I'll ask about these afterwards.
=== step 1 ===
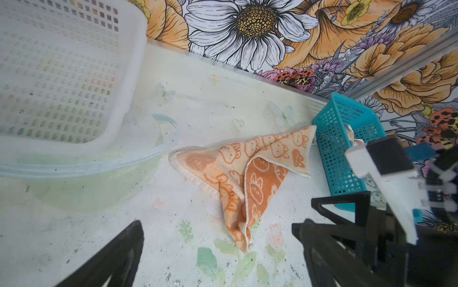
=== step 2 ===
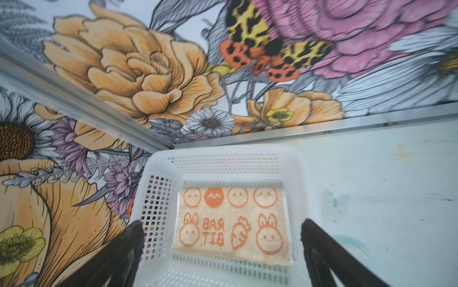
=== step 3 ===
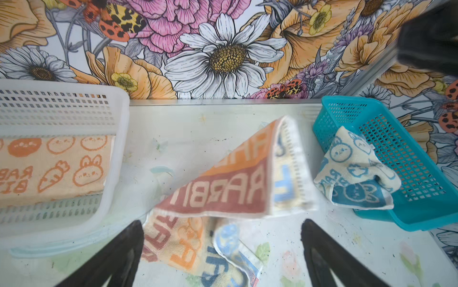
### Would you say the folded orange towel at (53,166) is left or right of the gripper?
left

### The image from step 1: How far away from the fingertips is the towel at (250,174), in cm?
29.0

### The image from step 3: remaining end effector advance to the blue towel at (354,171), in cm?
21.5

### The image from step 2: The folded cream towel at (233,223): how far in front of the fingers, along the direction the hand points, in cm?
16.9

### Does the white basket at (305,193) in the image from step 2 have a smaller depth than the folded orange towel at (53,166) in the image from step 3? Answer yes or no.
Yes

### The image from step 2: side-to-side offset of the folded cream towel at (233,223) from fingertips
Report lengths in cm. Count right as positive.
2.3

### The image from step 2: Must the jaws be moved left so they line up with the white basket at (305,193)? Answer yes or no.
No

